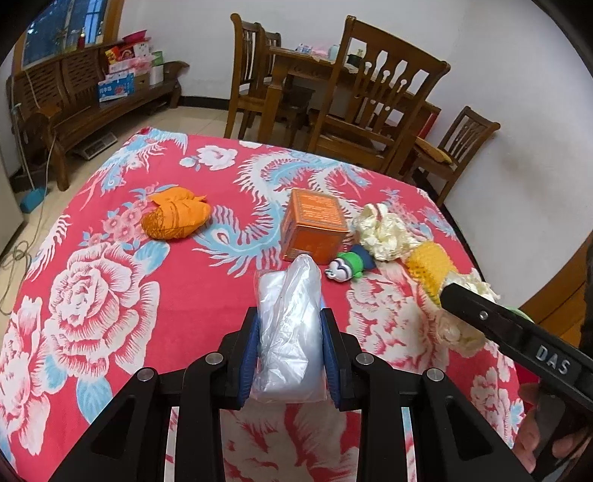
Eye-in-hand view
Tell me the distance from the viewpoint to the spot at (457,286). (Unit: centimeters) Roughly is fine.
13

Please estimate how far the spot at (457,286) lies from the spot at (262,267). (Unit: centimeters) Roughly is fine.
15

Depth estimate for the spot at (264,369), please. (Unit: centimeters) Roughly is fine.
9

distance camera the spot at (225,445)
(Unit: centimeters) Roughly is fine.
9

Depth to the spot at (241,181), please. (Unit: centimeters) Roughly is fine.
27

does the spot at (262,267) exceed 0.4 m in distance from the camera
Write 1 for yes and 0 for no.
0

